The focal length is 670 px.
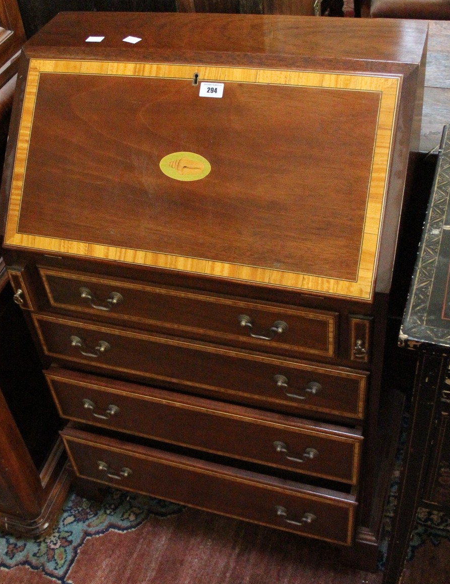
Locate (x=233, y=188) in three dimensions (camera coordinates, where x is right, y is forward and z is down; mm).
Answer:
(14, 1141, -177)

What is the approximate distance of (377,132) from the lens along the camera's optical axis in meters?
1.08

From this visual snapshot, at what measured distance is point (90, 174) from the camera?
48.0 inches

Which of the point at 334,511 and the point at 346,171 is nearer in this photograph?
the point at 346,171

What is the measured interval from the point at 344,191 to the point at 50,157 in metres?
0.55

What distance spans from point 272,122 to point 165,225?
25 cm

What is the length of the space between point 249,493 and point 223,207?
2.28ft

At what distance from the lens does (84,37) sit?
130 centimetres

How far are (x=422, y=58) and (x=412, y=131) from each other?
161 millimetres

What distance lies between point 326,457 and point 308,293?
1.39 feet

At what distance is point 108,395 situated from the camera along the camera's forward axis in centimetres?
146

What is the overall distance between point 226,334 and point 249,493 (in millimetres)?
453

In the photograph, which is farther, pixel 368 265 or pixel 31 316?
pixel 31 316

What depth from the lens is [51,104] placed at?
125cm

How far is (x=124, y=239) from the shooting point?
1.19 metres

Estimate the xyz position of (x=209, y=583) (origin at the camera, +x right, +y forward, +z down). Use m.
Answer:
(-0.04, 1.58, 0.69)

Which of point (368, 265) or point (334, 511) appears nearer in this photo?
point (368, 265)

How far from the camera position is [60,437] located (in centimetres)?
175

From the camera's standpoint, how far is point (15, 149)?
126 centimetres

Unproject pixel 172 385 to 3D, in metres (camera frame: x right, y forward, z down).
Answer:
(-0.11, 1.40, 0.20)

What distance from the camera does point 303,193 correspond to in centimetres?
111
